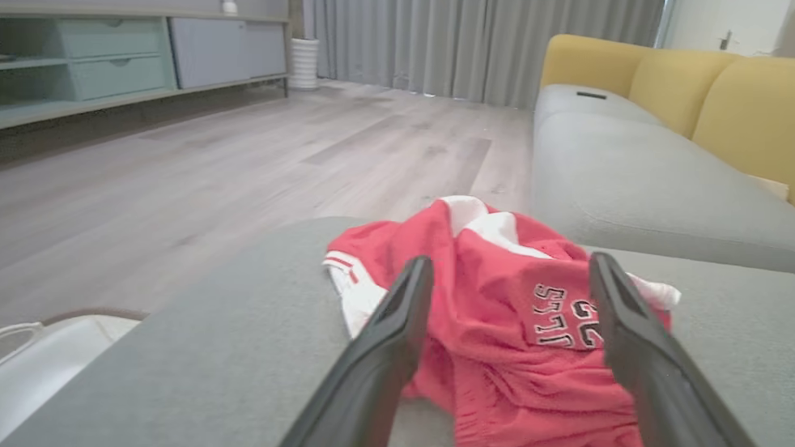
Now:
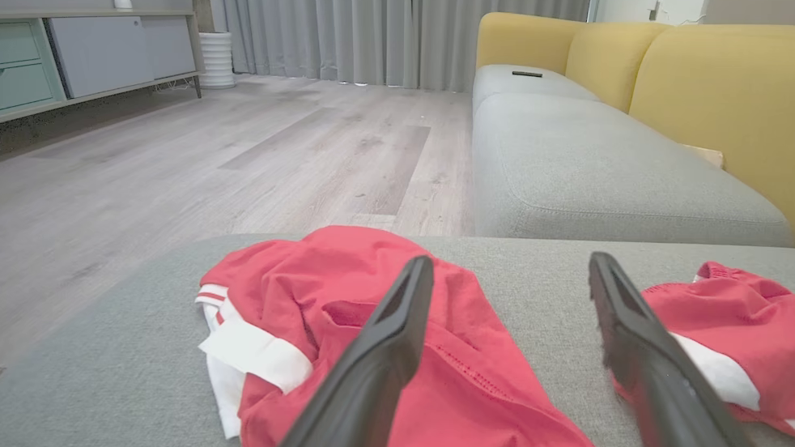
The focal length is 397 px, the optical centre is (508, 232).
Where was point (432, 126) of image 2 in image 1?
[494, 139]
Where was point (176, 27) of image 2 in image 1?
[274, 32]
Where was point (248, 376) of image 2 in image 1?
hidden
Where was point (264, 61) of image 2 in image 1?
[344, 68]
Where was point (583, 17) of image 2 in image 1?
[650, 42]
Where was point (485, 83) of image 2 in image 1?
[549, 102]
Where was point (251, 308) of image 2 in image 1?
[378, 271]
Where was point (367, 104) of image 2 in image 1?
[434, 114]
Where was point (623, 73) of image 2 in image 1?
[689, 100]
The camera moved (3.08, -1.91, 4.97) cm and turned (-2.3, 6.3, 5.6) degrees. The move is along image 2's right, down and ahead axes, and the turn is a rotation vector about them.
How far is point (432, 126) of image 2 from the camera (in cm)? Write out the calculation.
In image 1: (494, 139)
Lens distortion: small
With the camera's turn undone = (494, 139) rotated by (2.3, -6.3, -5.6) degrees = (440, 125)
Disparity in x = 440 - 432 = 8 px, too small to triangulate
Depth by eye ≈ 233.1 cm
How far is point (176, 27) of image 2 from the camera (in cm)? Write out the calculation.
In image 1: (274, 32)
Lens distortion: too large to triangulate
Depth by eye ≈ 213.7 cm
